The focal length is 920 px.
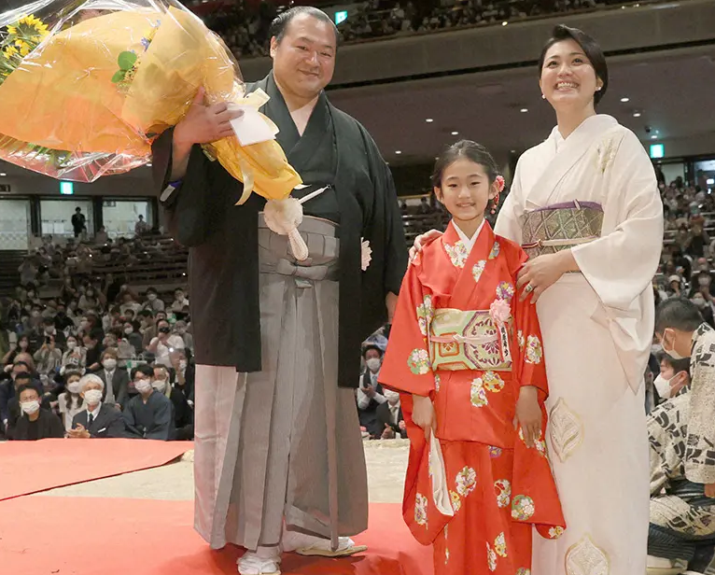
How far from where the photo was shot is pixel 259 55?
12.8 m

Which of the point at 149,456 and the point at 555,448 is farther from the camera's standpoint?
the point at 149,456

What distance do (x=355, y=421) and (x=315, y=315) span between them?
292mm

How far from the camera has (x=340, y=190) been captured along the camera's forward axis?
2.23 meters

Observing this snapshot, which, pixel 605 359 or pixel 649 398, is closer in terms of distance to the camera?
pixel 605 359

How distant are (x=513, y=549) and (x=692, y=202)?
34.4 ft

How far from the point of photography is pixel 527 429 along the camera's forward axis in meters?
1.86

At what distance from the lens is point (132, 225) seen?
55.8ft

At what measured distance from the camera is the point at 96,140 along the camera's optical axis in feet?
6.80

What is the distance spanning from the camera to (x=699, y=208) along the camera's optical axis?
37.0 ft

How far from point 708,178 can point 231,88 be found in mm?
13775

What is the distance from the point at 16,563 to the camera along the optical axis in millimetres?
2275

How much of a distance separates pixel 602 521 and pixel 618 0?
10.4 m

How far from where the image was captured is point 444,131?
14629 millimetres

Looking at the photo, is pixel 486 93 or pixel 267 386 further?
pixel 486 93

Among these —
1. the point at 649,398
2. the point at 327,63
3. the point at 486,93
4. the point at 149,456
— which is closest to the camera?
the point at 327,63

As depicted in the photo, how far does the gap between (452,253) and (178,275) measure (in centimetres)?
1146

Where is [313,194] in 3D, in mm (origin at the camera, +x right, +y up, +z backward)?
(-106, 221, -2195)

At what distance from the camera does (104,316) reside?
37.1ft

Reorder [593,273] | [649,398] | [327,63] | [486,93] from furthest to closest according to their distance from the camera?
1. [486,93]
2. [649,398]
3. [327,63]
4. [593,273]

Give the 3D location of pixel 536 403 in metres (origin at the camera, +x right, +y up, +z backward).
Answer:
(0.36, -0.24, -1.86)

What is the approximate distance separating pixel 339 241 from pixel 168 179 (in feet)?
1.43

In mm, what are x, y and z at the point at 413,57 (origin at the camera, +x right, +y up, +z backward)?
(739, 3016, -12157)
